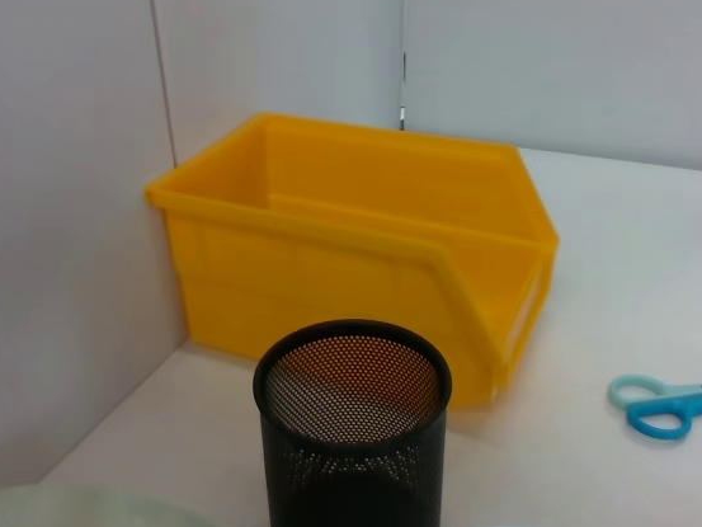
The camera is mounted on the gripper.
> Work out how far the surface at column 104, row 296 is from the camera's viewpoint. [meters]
0.431m
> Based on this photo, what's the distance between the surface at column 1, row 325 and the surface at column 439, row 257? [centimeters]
21.3cm
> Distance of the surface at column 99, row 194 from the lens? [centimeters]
41.1cm
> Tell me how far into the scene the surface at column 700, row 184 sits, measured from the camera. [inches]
27.9in
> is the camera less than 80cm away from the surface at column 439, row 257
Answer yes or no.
yes
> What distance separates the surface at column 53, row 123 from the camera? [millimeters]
371mm
